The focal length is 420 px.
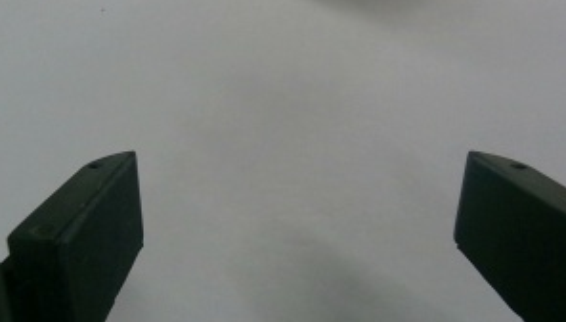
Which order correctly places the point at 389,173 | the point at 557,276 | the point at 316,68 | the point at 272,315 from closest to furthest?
the point at 557,276
the point at 272,315
the point at 389,173
the point at 316,68

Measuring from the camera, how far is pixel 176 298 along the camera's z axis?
0.129 meters

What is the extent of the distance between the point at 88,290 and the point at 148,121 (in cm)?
10.3

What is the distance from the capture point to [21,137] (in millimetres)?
156

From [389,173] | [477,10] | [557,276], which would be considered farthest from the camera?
[477,10]

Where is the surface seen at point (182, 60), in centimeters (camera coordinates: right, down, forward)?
(-4.5, -4.5, 18.2)

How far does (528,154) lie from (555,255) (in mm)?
106

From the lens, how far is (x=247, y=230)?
143mm

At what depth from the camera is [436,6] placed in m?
0.209

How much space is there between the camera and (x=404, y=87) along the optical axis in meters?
0.180

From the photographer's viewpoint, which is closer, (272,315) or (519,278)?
(519,278)

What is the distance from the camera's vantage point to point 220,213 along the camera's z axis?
145 mm

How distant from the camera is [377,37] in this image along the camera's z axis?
195 mm

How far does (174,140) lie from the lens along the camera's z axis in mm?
159

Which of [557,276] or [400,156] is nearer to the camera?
[557,276]

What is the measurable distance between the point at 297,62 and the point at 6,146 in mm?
123

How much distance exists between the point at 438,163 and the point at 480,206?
71mm

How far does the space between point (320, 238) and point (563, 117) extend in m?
0.117

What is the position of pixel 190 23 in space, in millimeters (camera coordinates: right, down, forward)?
(-44, -65, 194)

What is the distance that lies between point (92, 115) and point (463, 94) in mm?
155

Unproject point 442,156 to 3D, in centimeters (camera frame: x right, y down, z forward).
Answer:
(6.1, -0.2, 16.3)

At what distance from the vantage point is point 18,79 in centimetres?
17.1

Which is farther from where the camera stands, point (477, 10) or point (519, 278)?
point (477, 10)
